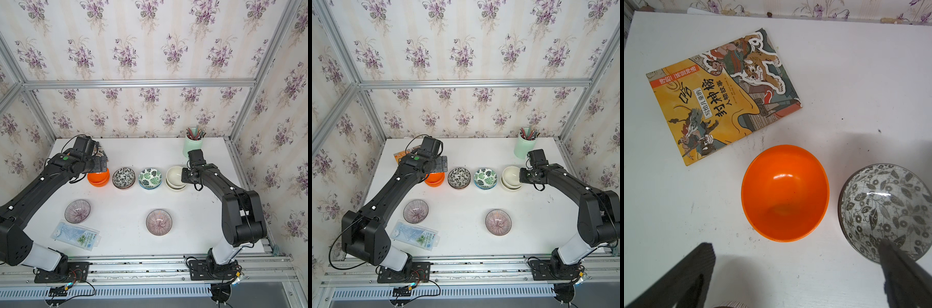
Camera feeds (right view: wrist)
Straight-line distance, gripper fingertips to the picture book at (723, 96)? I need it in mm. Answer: 300 mm
